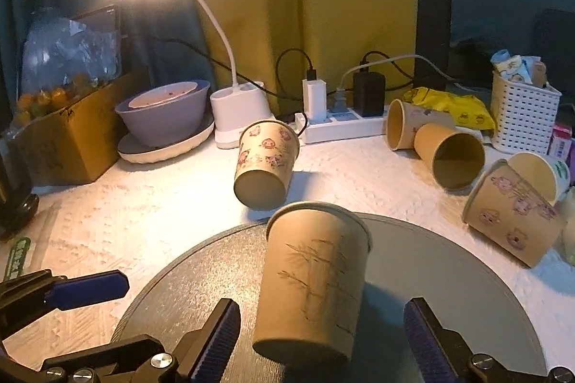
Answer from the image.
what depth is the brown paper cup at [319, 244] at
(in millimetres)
159
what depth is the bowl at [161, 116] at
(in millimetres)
368
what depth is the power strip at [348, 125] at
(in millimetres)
421
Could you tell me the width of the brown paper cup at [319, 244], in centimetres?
5.4
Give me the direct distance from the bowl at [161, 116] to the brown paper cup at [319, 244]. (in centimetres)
35.5
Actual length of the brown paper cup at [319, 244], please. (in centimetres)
9.2
